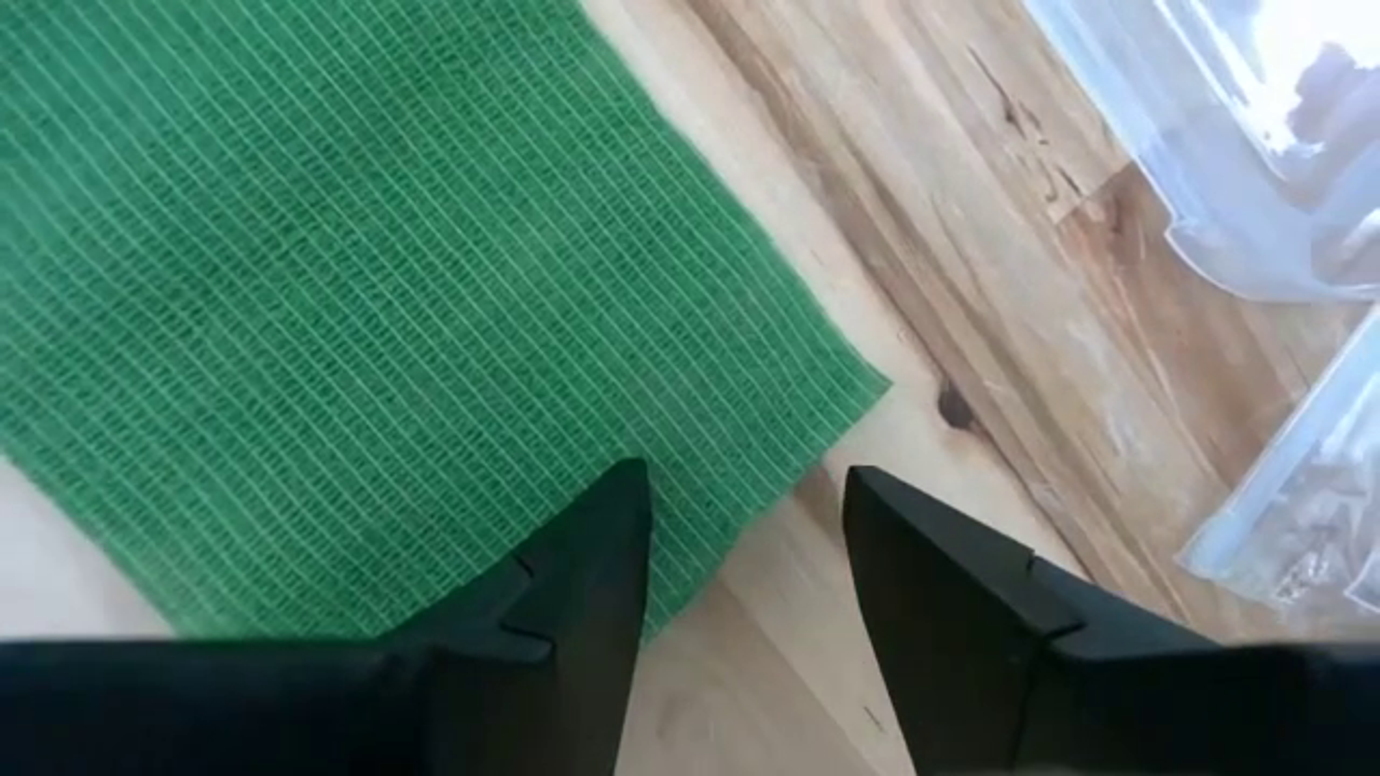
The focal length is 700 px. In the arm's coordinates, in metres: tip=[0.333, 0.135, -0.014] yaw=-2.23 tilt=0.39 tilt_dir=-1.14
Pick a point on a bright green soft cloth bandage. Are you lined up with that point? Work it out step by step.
Bright green soft cloth bandage: pixel (399, 289)
Going straight down, the gripper lands at: (748, 503)
Gap right in the picture ≈ -0.052 m
Gap up in the picture ≈ 0.032 m
Picture right, in the arm's axes = (cos(yaw), sin(yaw)) = (cos(-2.23), sin(-2.23)) = (-0.612, -0.790)
Picture up, in the arm's axes = (-sin(yaw), cos(yaw)) = (0.790, -0.612)
Move = gap right × picture right + gap up × picture up = -0.052 × (-0.612, -0.790) + 0.032 × (0.790, -0.612) = (0.057, 0.021) m
New position = tip + move = (0.333, 0.135) + (0.057, 0.021) = (0.390, 0.156) m
Length of the move = √(0.057² + 0.021²) = 0.061 m
Lined up (within 0.02 m)? 0.061 ≥ 0.02, so no
